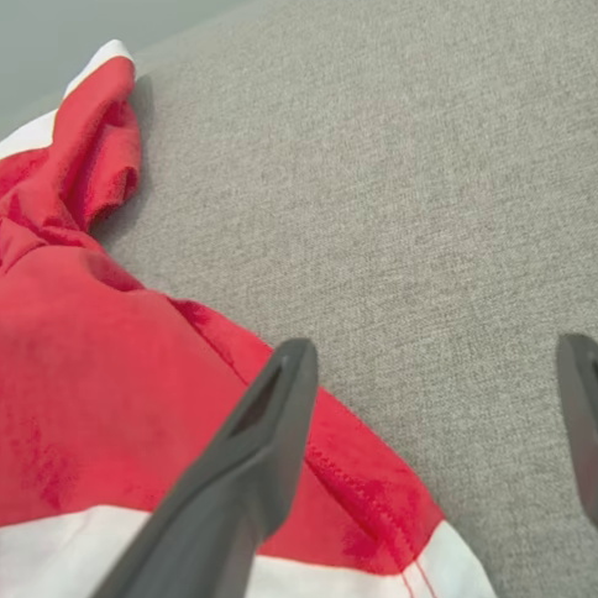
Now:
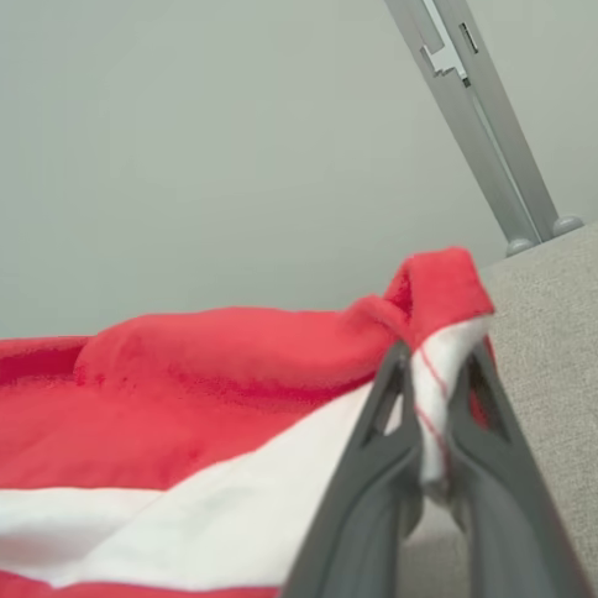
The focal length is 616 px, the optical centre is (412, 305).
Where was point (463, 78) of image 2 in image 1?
out of view
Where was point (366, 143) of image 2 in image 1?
out of view
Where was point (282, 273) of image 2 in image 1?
[94, 6]
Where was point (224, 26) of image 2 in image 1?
out of view
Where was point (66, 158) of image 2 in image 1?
out of view
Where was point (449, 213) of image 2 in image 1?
out of view
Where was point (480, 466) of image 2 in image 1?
on the gripper
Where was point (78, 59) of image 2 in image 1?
out of view
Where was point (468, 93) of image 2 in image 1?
out of view
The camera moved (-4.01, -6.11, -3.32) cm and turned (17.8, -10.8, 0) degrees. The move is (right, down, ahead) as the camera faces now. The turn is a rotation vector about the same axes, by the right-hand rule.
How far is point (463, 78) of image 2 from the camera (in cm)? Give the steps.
Match in image 1: out of view, so can't triangulate
Estimated depth ~ 70.1 cm
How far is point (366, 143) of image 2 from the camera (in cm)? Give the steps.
Match in image 1: out of view, so can't triangulate
Estimated depth ~ 75.2 cm
